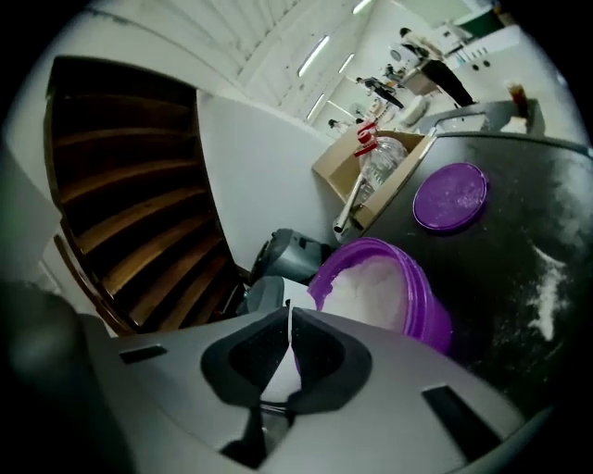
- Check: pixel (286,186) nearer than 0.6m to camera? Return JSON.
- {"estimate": false}
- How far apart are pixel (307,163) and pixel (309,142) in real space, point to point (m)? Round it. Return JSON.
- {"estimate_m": 0.19}
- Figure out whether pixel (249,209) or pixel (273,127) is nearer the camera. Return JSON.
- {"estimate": "pixel (273,127)"}
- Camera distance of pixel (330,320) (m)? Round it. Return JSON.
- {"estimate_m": 0.08}
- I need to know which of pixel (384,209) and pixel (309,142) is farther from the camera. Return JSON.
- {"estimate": "pixel (309,142)"}
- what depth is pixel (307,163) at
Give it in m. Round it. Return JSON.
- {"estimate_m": 1.16}
